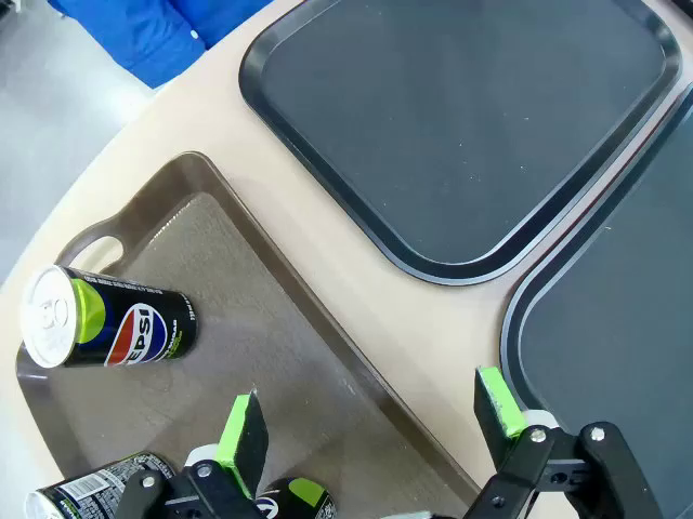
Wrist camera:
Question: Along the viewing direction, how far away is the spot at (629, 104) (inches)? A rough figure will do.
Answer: 9 inches

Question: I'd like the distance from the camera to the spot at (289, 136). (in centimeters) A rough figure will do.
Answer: 26 centimeters

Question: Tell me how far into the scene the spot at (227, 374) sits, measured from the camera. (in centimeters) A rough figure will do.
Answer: 25 centimeters

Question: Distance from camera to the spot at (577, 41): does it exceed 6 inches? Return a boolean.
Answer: true

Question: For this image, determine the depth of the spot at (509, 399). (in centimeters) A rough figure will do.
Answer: 11 centimeters

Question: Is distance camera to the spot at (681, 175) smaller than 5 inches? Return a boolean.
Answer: false

